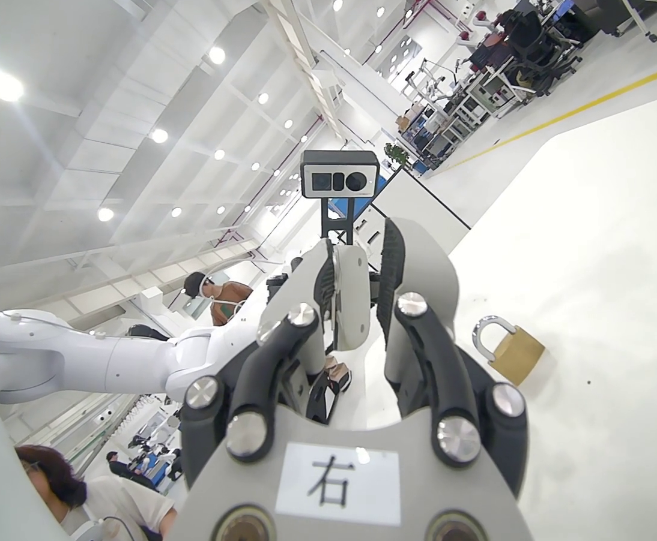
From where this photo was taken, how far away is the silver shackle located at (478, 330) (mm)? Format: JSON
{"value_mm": 255}
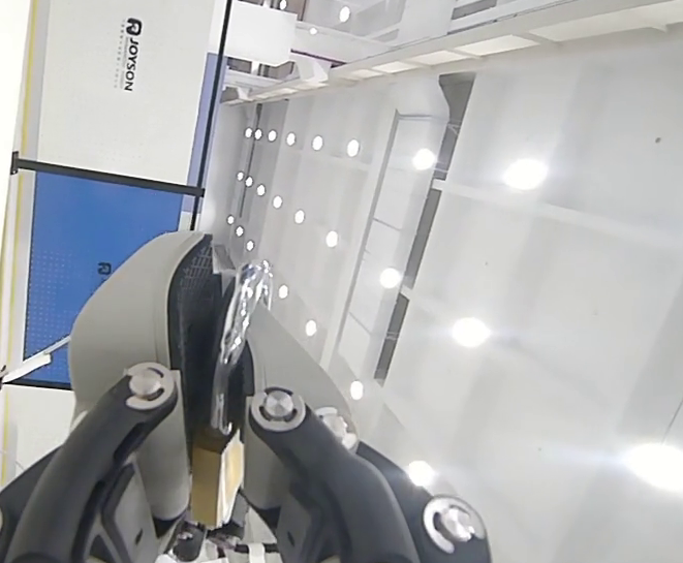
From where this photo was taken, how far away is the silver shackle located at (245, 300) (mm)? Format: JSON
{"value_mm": 115}
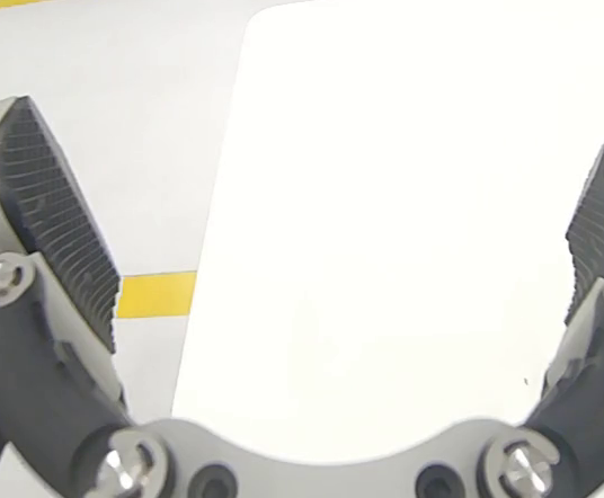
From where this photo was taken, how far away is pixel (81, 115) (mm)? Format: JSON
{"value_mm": 1629}
